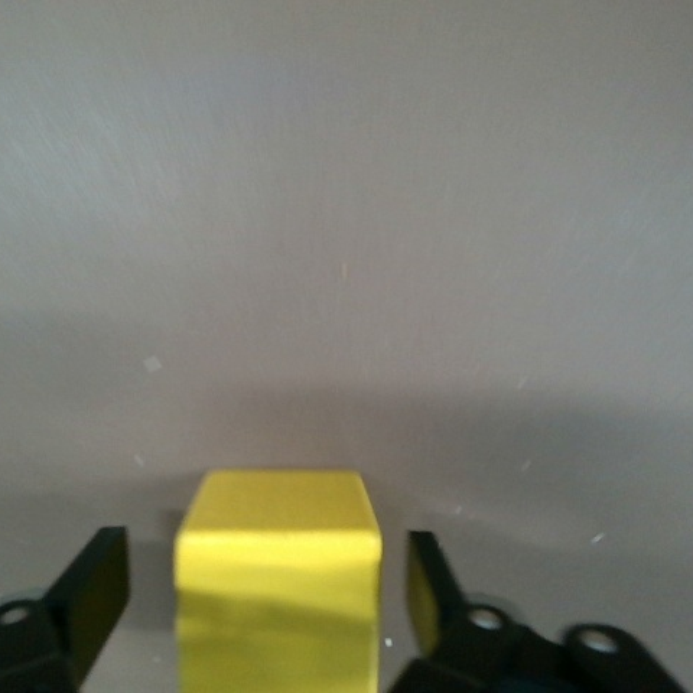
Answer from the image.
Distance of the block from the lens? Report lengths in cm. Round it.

13 centimetres

